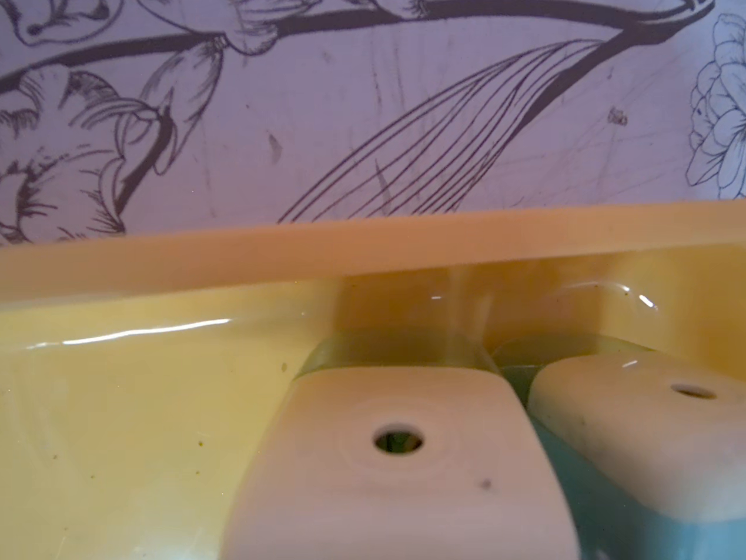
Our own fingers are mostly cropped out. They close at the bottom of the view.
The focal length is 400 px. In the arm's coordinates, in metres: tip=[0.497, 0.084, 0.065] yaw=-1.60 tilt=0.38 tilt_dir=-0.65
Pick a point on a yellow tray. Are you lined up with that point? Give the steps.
Yellow tray: at (64, 385)
Where the gripper would land: (369, 431)
Gap right in the picture ~ -0.093 m
Gap up in the picture ~ 0.023 m
Picture right, in the arm's axes = (cos(yaw), sin(yaw)) = (cos(-1.60), sin(-1.60)) = (-0.029, -1.000)
Picture up, in the arm's axes = (-sin(yaw), cos(yaw)) = (1.000, -0.029)
Move = gap right * picture right + gap up * picture up = -0.093 * (-0.029, -1.000) + 0.023 * (1.000, -0.029) = (0.026, 0.092) m
New position = tip + move = (0.497, 0.084) + (0.026, 0.092) = (0.523, 0.176) m
Length of the move = sqrt(0.026**2 + 0.092**2) = 0.096 m
Lined up (within 0.02 m)? 0.096 >= 0.02, so no
